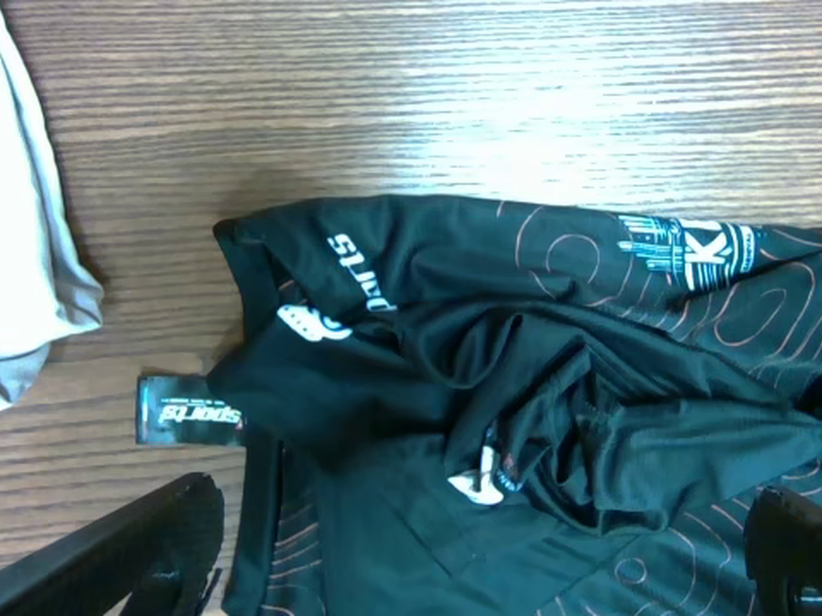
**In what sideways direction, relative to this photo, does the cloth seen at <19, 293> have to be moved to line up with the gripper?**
right

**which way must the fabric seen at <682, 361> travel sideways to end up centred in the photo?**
left

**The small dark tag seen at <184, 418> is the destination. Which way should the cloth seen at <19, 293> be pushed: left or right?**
right

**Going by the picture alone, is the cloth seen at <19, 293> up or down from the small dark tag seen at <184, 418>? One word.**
up

